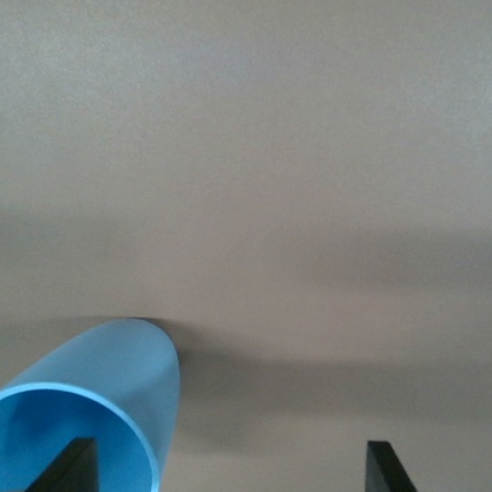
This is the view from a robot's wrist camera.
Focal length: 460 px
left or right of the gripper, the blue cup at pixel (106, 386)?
left

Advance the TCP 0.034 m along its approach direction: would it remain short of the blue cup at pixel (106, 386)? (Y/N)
N

